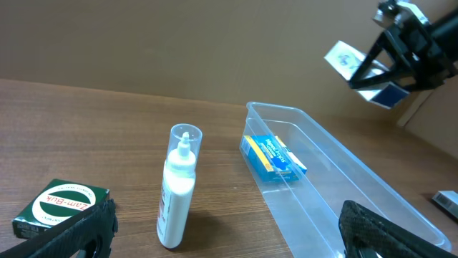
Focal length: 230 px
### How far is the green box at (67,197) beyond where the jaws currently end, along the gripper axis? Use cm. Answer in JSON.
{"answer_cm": 12.3}

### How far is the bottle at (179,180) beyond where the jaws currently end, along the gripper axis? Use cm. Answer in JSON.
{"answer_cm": 10.1}

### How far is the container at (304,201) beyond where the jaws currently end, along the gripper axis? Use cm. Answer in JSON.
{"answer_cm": 13.7}

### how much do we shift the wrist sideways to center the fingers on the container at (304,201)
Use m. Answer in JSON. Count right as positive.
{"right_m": 0.088}

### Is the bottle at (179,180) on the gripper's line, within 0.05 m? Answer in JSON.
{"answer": false}

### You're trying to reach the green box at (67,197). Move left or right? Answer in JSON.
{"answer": "left"}

